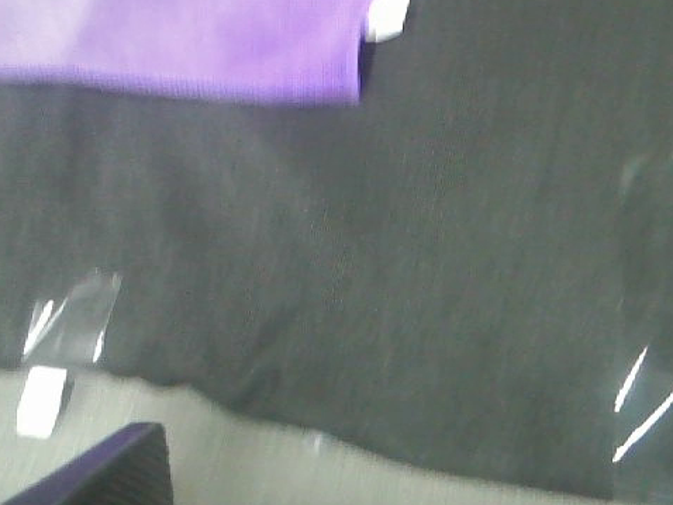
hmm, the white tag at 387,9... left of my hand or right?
left
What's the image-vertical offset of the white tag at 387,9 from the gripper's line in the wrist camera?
up by 7.6 cm
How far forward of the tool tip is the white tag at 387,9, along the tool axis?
33.3 cm
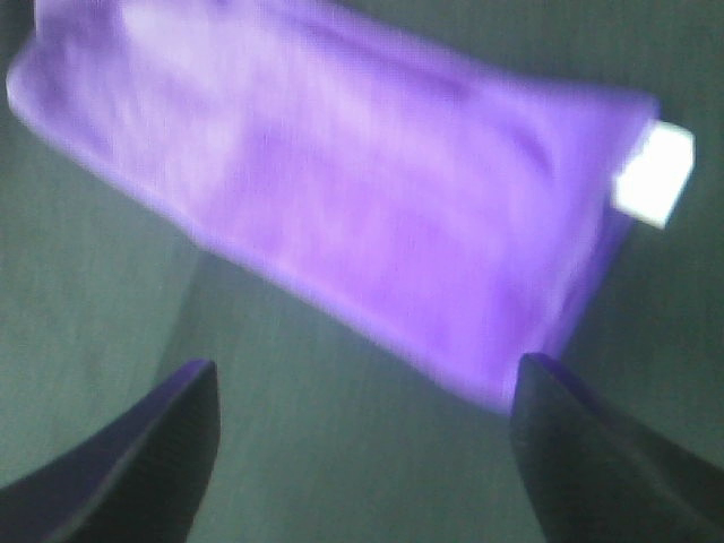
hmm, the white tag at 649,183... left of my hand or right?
right
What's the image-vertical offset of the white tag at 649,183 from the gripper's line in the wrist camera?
up by 2.2 cm
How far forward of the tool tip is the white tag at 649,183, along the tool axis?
9.7 cm
